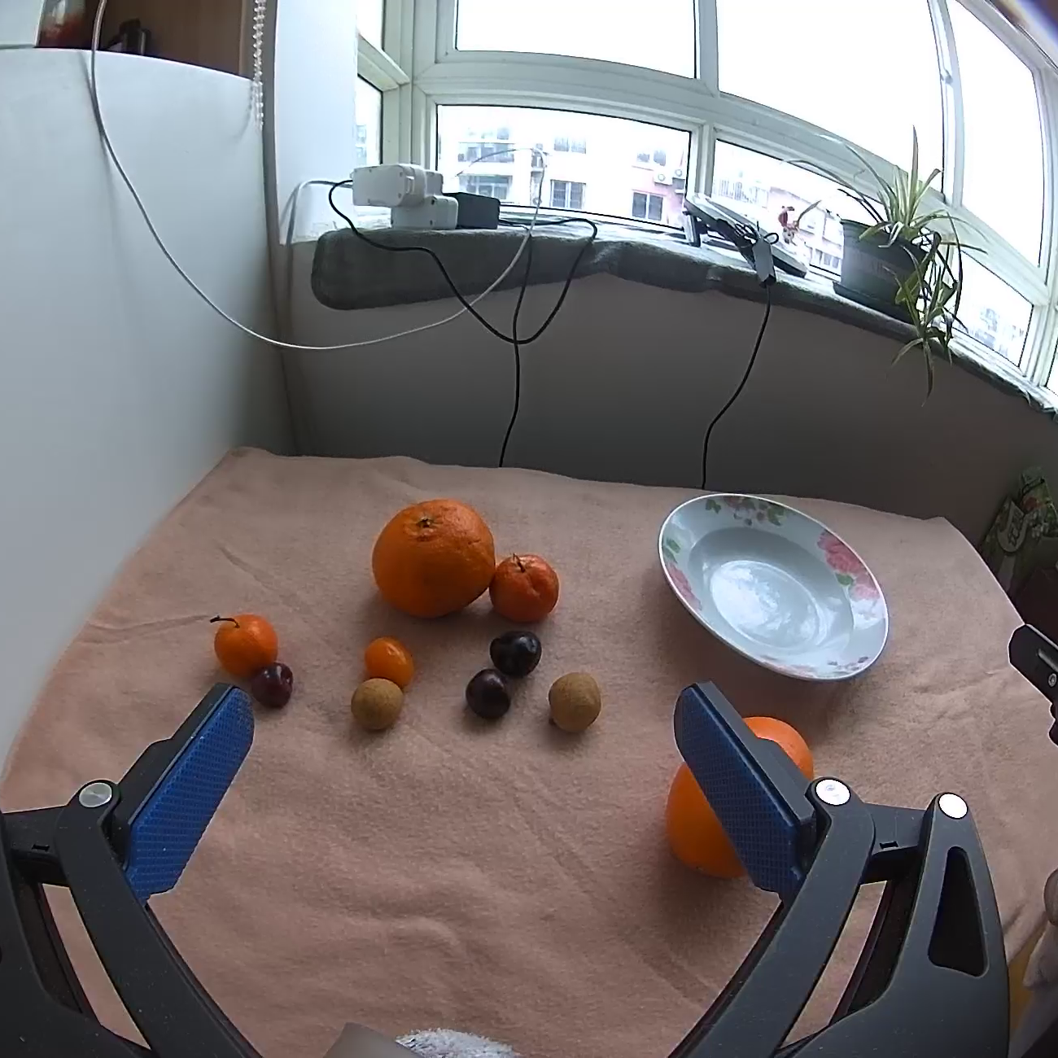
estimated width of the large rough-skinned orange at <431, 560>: 7.1 centimetres
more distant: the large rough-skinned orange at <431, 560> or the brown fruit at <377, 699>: the large rough-skinned orange
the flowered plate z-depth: 32.3 centimetres
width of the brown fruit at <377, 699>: 2.4 centimetres
